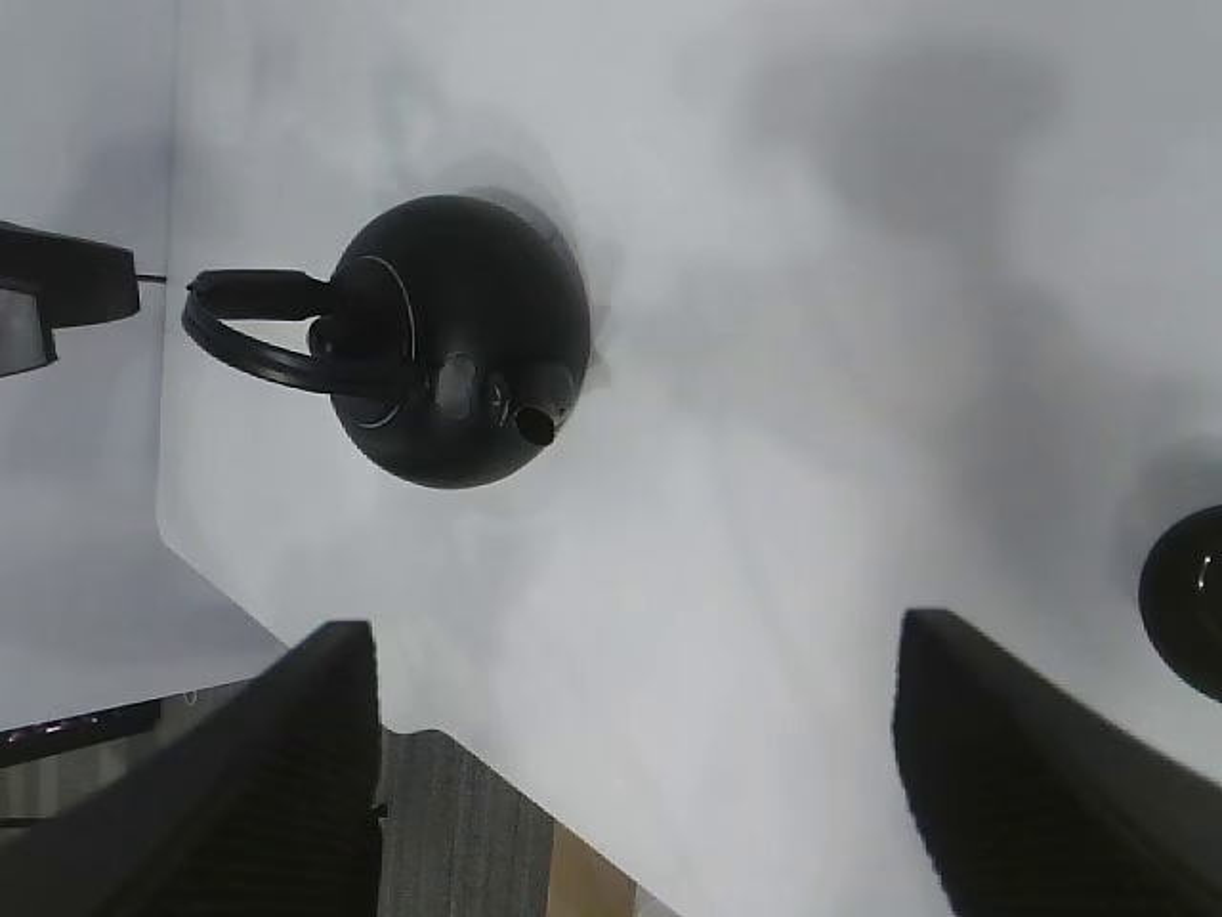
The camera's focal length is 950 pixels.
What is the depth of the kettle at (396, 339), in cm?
41.6
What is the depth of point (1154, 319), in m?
0.276
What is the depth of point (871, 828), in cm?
33.0
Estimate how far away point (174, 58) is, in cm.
70.9
